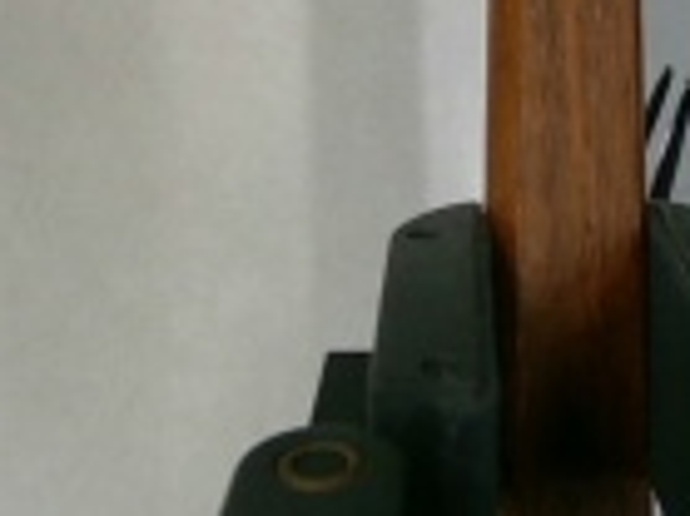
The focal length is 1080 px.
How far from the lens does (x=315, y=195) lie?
0.525 feet

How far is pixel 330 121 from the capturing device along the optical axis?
16.0 cm

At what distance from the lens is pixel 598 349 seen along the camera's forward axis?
0.277 feet

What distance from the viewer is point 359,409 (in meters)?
0.08

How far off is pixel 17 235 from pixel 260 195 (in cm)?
3.8

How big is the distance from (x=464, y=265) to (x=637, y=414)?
1.8 cm

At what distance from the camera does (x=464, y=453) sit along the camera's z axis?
0.07 m

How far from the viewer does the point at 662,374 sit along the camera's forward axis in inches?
3.23

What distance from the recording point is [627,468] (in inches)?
3.32

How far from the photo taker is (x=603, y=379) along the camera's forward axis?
84 mm

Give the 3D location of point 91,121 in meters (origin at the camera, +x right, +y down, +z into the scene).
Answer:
(-0.037, -0.021, 0.167)

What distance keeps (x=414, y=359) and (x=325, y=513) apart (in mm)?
13

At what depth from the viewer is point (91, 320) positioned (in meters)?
0.17

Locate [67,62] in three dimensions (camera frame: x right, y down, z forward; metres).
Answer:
(-0.041, -0.030, 0.168)

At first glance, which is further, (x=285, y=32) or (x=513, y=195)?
(x=285, y=32)

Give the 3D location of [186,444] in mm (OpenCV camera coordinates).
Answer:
(-23, 27, 163)

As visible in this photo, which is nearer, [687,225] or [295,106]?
[687,225]

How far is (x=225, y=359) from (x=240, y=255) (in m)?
0.01

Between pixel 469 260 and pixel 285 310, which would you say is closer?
pixel 469 260
